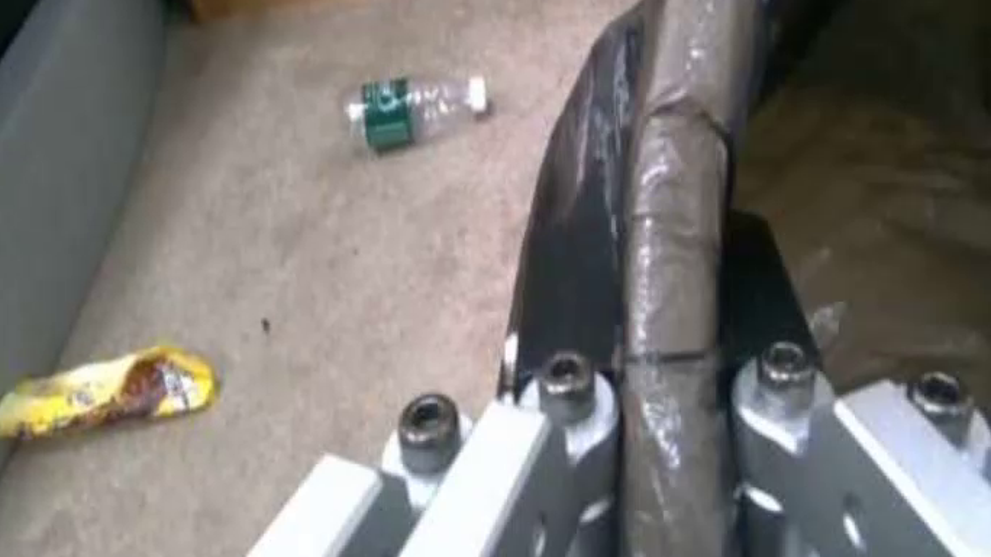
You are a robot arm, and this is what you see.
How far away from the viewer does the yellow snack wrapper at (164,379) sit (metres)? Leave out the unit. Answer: 0.684
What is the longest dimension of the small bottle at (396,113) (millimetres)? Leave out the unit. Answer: 162
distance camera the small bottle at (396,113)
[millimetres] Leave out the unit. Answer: 848
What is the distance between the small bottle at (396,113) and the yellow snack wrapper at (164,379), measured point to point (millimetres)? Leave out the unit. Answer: 317
